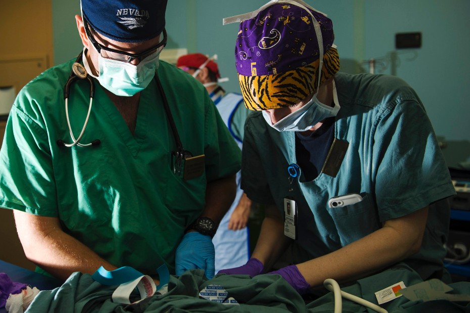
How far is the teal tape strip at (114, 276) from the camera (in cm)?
92.1
